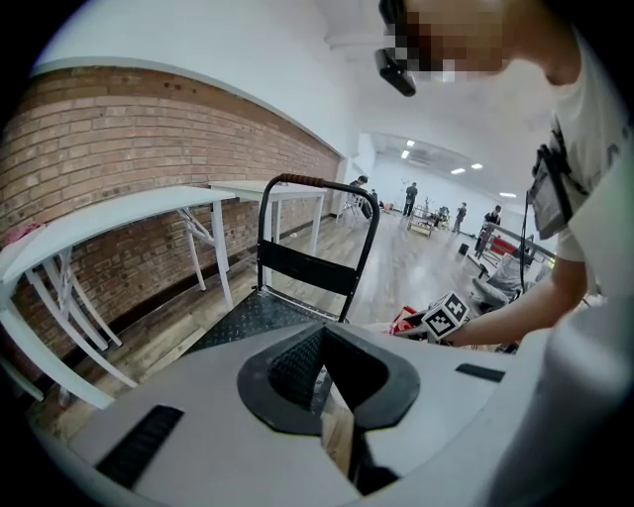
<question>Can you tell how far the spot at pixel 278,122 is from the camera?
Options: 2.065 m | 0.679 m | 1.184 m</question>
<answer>1.184 m</answer>
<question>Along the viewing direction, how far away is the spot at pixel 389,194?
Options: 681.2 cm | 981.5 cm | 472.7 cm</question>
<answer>472.7 cm</answer>
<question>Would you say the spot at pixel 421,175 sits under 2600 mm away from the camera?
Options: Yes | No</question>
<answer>No</answer>
